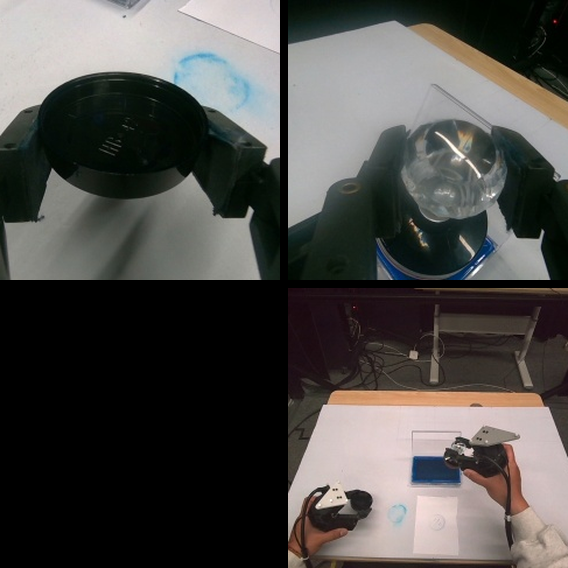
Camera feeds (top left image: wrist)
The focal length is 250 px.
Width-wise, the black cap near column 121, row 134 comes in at 6 cm.
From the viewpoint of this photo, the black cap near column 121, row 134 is 9 cm away.
